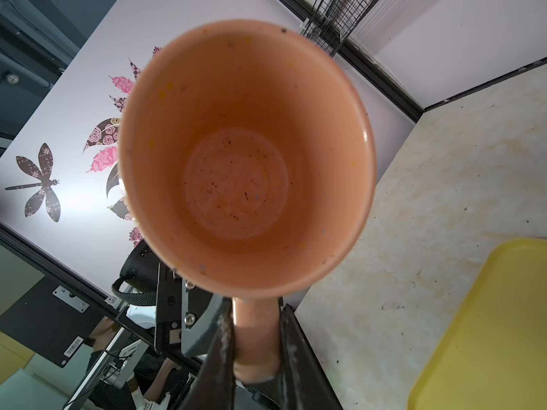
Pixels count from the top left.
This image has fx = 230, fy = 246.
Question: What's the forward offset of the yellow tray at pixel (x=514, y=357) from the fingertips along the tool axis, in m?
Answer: ~0.083m

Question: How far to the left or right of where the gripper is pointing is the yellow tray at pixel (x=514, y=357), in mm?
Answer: 280mm right

